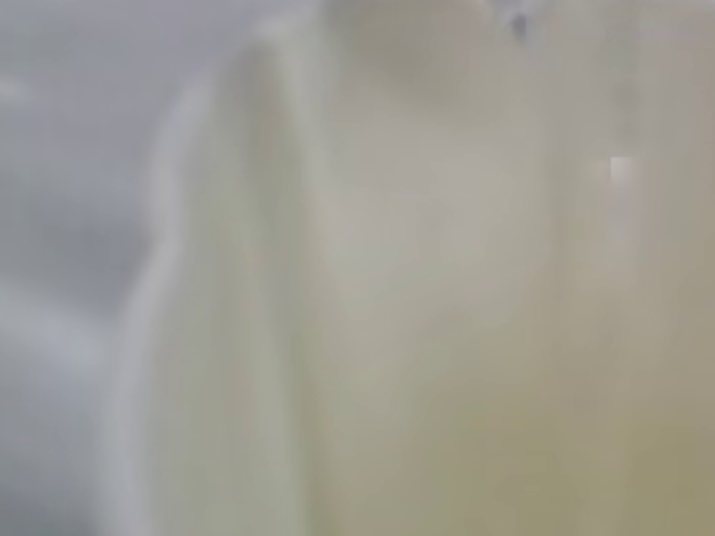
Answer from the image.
Tell me the distance between the spot at pixel (57, 497) and the spot at pixel (97, 17). Give it in centimeters. Roughly is fine. Write numbers in words.
=> thirteen centimetres
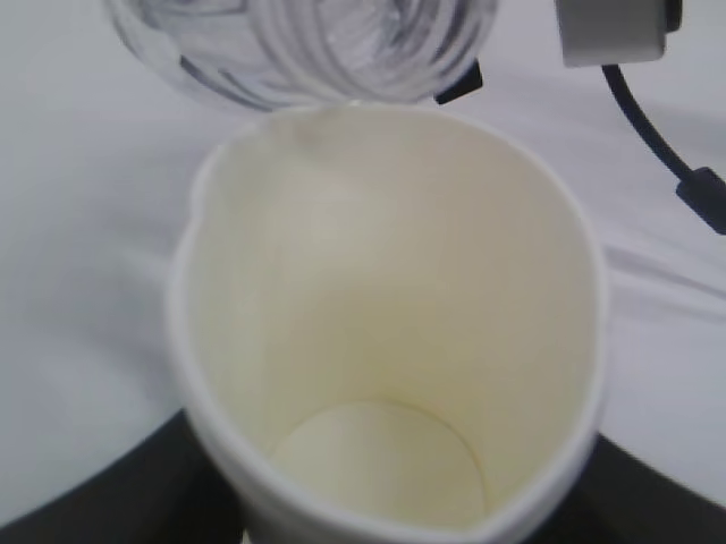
Tell me the distance between the spot at pixel (577, 164) and the spot at pixel (653, 453). Give it in centimeters. Roughly is fine. Write numbers in words.
=> sixteen centimetres
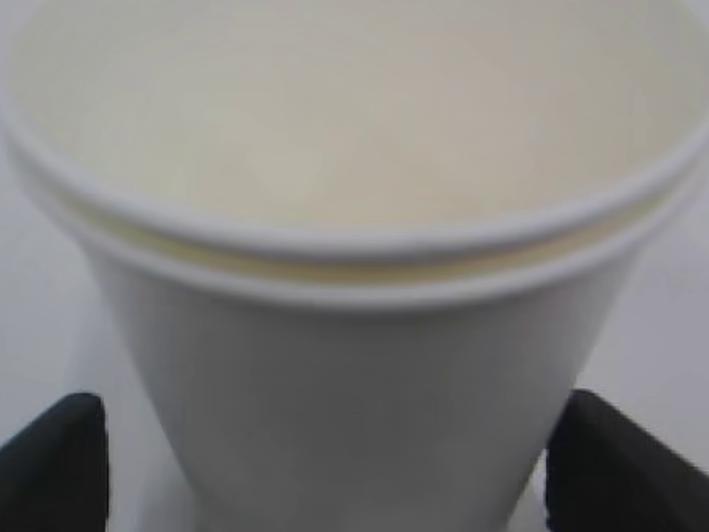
Tell me the distance between the spot at pixel (673, 321) and the spot at pixel (623, 318). Give it in centimeters. Roughly is fine. Write numbers in words.
=> one centimetre
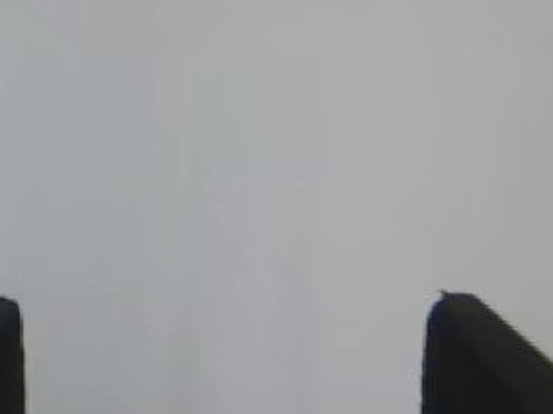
Tell me the distance between the spot at pixel (309, 407) and the spot at pixel (131, 389). Give it in centimeters. Roughly is fine. Write numbers in words.
=> six centimetres
